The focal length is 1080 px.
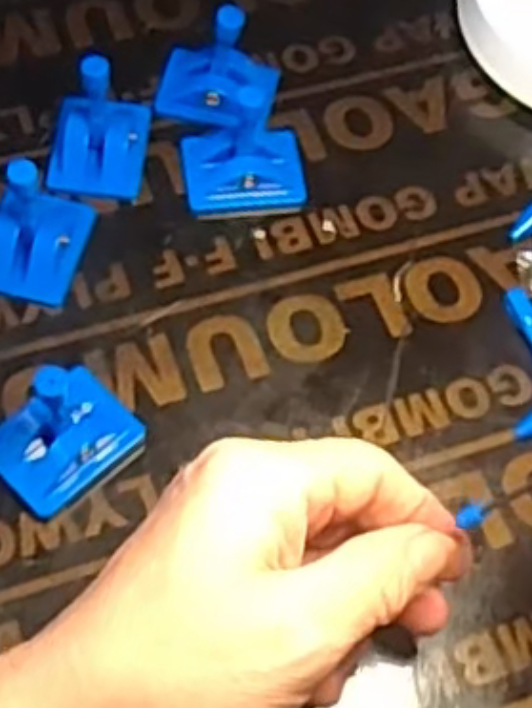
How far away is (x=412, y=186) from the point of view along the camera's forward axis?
1.369 feet

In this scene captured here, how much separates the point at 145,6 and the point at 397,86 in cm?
11.1

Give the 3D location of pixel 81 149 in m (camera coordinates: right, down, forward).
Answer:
(-0.069, -0.076, 0.399)

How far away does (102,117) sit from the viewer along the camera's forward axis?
1.312ft

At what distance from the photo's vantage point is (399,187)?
1.366 feet

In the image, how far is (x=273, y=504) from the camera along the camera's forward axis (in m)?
0.26

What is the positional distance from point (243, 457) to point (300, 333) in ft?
0.39

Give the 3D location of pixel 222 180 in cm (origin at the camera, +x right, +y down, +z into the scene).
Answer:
(-1.6, -6.5, 40.1)

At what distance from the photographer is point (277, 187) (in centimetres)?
40.8

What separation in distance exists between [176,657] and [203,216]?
0.658ft

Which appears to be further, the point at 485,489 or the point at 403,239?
the point at 403,239

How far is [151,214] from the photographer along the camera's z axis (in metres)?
0.40

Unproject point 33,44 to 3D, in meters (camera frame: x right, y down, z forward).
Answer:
(-0.095, -0.126, 0.436)

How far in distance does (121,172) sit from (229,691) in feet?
0.73

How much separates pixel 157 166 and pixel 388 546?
0.19 meters

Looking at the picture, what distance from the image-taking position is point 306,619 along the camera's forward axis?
0.823 ft

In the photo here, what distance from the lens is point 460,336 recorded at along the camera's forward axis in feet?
1.27

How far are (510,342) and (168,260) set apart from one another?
0.13 meters

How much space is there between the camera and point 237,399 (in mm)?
366
